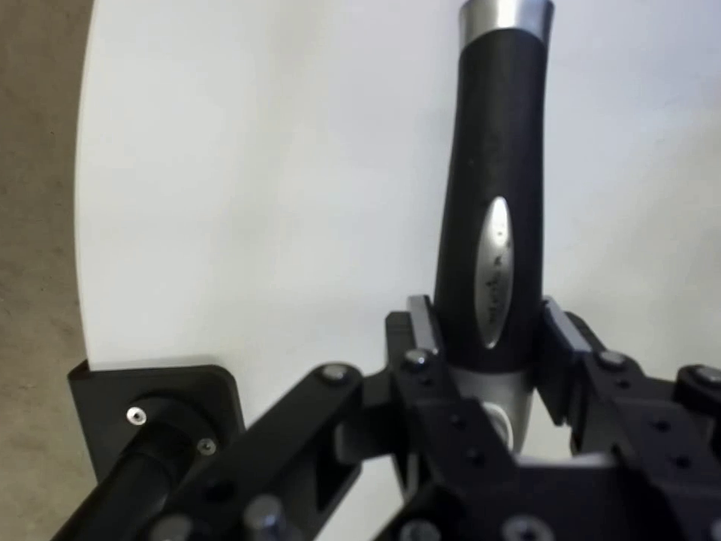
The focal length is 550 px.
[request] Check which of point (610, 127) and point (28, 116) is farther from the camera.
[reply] point (28, 116)
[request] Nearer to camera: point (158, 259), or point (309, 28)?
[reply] point (309, 28)
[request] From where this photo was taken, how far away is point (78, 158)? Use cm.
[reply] 25.9
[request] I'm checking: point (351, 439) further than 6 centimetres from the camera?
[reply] Yes.
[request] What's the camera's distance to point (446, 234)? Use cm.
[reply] 15.3
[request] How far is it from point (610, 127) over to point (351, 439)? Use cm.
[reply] 17.6
